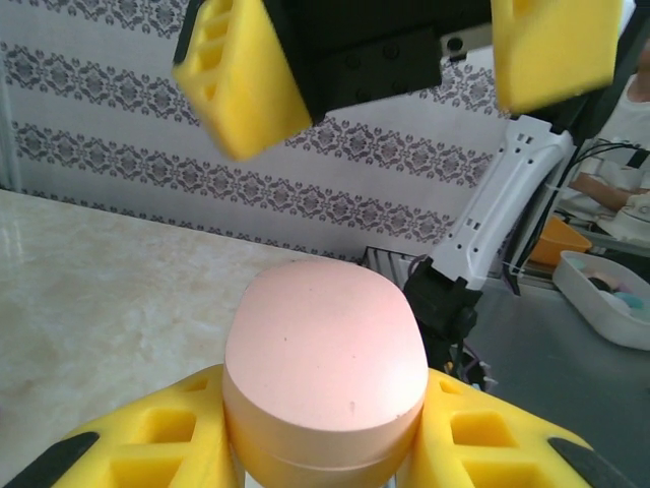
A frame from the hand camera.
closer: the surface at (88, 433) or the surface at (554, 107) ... The surface at (88, 433).
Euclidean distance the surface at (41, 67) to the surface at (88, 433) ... 83.7 centimeters.
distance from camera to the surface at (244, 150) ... 11.8 centimeters.
